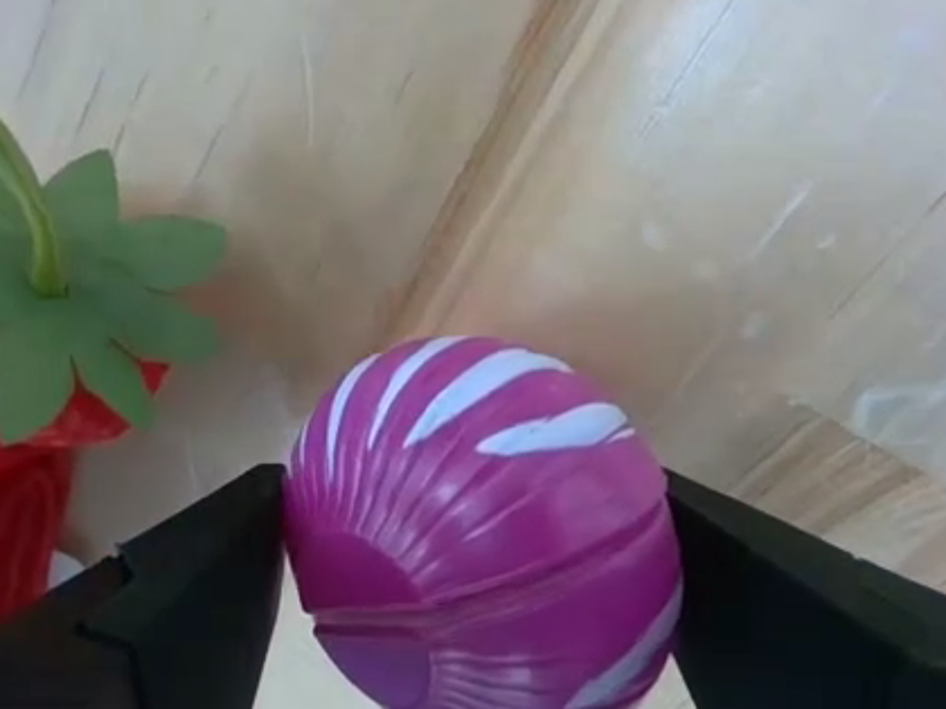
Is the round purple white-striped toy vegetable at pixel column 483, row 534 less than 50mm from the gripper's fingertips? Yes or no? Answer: yes
